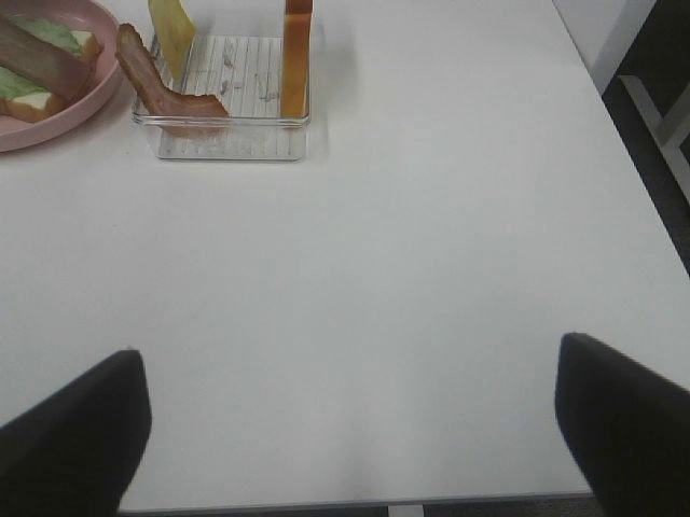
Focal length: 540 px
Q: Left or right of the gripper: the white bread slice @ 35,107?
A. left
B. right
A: A
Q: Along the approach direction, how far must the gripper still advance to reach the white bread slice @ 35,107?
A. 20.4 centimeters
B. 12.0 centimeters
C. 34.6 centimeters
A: C
